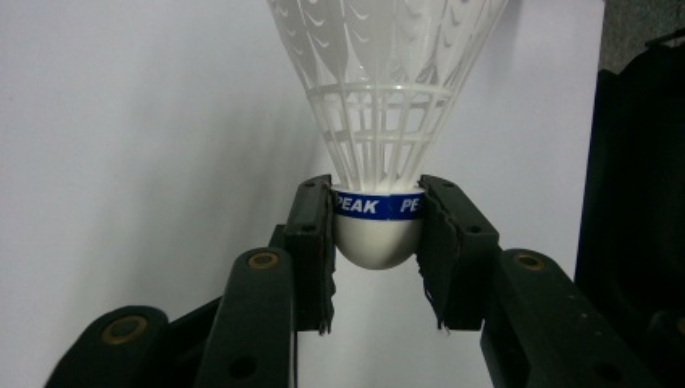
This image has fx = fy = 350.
When pixel (600, 92) and pixel (396, 71) are compared by distance to the camera, the closer is pixel (396, 71).
Of the two, pixel (377, 367) and pixel (338, 126), the farther is pixel (377, 367).
Seen from the camera, pixel (228, 29) lies at a depth of 0.20 m.
Of pixel (183, 80) and pixel (344, 105), the camera is farther from pixel (183, 80).
